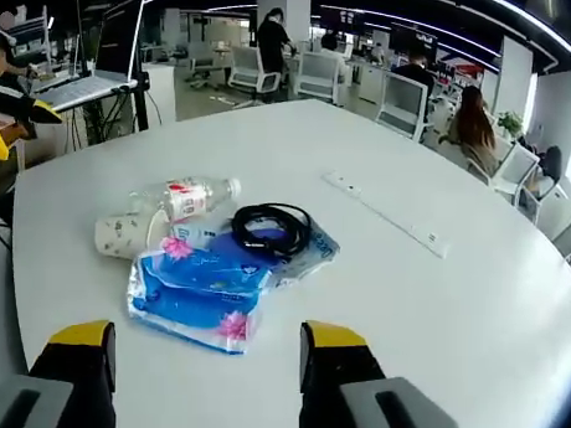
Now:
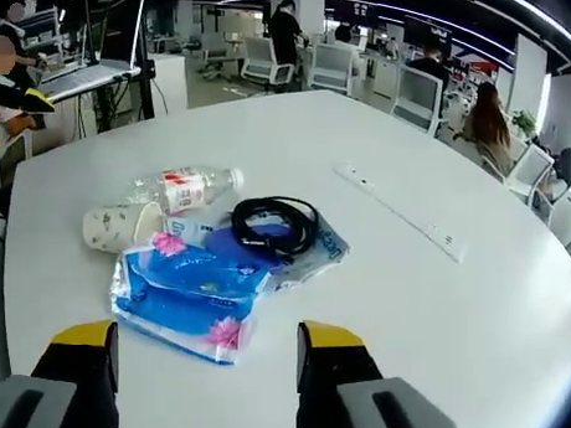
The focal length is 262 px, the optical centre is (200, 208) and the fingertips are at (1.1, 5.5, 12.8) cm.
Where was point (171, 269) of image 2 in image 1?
[183, 270]
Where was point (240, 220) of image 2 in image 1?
[240, 225]
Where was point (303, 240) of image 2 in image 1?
[297, 241]
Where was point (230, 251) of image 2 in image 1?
[232, 253]
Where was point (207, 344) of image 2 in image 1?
[219, 336]
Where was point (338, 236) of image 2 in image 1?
[329, 237]
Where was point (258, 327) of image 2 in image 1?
[263, 319]
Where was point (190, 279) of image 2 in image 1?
[201, 278]
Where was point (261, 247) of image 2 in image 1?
[261, 249]
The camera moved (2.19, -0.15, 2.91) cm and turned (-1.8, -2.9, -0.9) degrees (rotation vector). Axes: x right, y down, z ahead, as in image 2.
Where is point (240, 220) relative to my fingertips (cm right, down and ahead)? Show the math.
Match in image 1: (240, 225)
Lens distortion: too large to triangulate
Depth by eye ≈ 32.3 cm
Right of the camera = (x − centre x) × depth / focal length = (240 − 200) × 32.3 / 262 = 4.9 cm
Down from the camera = (y − centre y) × depth / focal length = (220 − 208) × 32.3 / 262 = 1.5 cm
Offset = (right, down, depth) − fingertips = (4.9, 1.5, 32.3) − (1.1, 5.5, 12.8) = (3.8, -4.0, 19.5) cm
Between the fingers? no
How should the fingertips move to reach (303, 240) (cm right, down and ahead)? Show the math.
Match in image 1: (297, 241)
Lens distortion: small
Without the rotation = (297, 241) rotated by (1.8, 2.9, 0.9) degrees = (312, 235)
Parallax in x = 312 − 303 = 9 px, too small to triangulate
Depth by eye ≈ 29.1 cm
Right of the camera ≈ 12.1 cm
Down from the camera ≈ 3.7 cm
Offset = (right, down, depth) − fingertips = (12.1, 3.7, 29.1) − (1.1, 5.5, 12.8) = (11.0, -1.8, 16.3) cm
Between the fingers? no
